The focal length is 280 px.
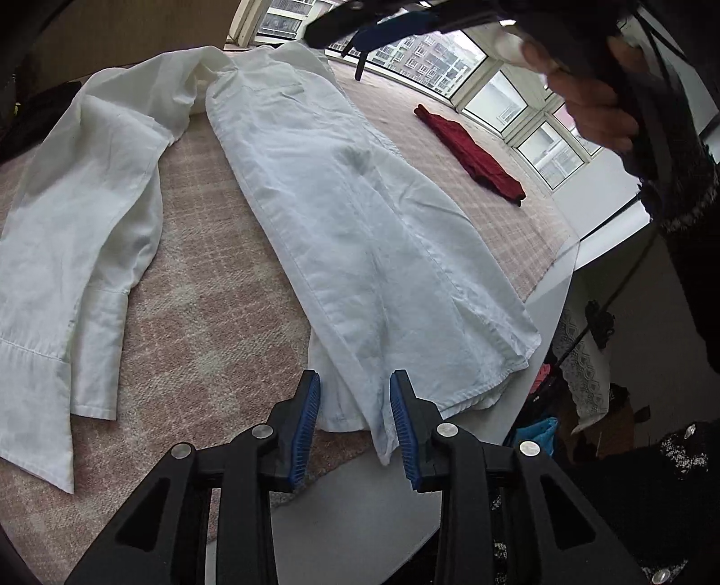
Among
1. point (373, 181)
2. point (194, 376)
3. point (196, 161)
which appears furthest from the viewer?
point (373, 181)

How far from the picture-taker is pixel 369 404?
0.425 ft

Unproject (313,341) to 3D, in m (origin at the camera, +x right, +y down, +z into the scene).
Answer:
(-0.021, 0.019, 0.142)

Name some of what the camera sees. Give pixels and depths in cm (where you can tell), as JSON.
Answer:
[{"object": "white long-sleeved shirt", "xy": [360, 233], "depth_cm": 17.1}, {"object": "red garment", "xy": [471, 154]}, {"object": "pink plaid cloth", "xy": [216, 324], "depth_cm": 13.1}]

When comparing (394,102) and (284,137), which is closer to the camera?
(284,137)

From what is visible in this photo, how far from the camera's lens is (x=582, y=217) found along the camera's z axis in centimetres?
121.7

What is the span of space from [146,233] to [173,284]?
0.037 meters

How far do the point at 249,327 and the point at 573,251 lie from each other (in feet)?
3.720

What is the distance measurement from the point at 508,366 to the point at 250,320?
19.6 centimetres

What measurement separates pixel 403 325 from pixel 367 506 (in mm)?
111

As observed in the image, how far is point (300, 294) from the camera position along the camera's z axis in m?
0.141

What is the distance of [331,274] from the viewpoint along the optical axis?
14.8cm

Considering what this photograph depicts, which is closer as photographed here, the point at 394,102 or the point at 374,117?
the point at 374,117

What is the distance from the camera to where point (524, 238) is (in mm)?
450

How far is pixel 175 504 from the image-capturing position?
0.139ft

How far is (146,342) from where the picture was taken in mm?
107

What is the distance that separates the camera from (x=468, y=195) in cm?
38.7

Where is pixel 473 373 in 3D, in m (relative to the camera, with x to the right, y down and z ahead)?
(0.081, 0.047, 0.173)
